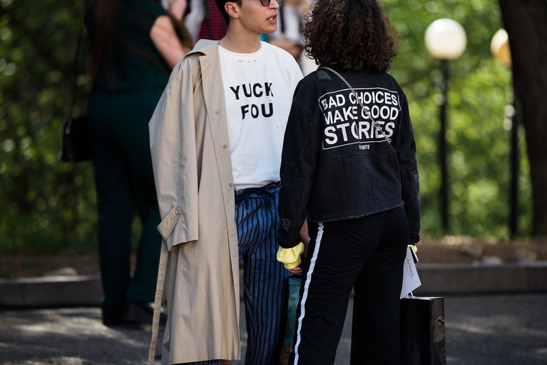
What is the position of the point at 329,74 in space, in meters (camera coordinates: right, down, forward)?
(0.21, -0.40, 7.16)

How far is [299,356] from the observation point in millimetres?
7129

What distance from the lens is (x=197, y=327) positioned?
7.60 meters

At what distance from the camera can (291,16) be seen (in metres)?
13.8

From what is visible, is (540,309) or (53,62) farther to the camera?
(53,62)

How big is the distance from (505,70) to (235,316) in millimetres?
36066

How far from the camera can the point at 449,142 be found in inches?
1810

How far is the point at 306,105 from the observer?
7038mm

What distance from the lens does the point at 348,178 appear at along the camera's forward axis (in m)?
7.07

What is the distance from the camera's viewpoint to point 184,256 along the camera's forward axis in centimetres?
769

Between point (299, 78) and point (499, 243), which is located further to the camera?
point (499, 243)

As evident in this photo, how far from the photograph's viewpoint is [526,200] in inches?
1952

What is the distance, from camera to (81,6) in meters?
27.6

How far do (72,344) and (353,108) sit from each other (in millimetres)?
4880

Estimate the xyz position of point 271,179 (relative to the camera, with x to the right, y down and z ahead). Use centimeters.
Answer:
(-1, -1, 787)

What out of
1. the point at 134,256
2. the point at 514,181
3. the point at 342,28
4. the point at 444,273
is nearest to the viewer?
the point at 342,28

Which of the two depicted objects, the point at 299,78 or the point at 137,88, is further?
the point at 137,88

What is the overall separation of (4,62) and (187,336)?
874 inches

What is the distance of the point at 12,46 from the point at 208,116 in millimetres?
21169

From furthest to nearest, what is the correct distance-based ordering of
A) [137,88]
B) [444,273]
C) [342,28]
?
[444,273], [137,88], [342,28]

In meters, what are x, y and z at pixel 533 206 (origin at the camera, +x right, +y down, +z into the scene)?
(3.07, 0.28, 22.47)

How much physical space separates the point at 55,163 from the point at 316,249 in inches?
841

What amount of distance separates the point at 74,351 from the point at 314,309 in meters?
4.21
